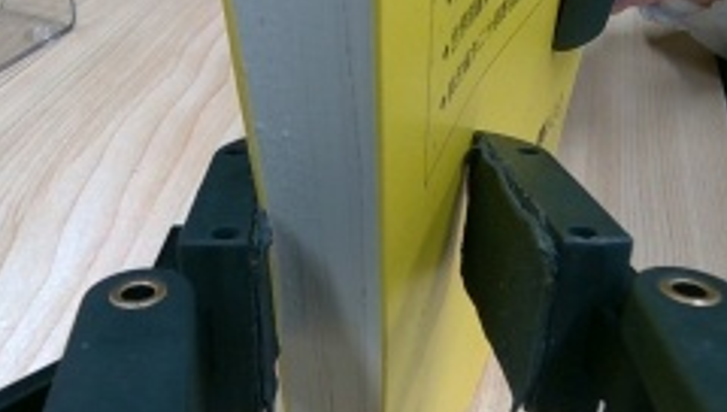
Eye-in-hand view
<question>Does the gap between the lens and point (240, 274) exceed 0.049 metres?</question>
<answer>yes</answer>
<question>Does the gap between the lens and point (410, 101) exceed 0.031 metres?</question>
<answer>yes</answer>
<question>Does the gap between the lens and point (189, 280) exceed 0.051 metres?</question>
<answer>yes</answer>
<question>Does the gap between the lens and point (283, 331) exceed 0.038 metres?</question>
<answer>yes</answer>
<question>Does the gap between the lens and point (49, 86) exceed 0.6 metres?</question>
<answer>no</answer>
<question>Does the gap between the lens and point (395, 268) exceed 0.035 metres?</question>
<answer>yes</answer>
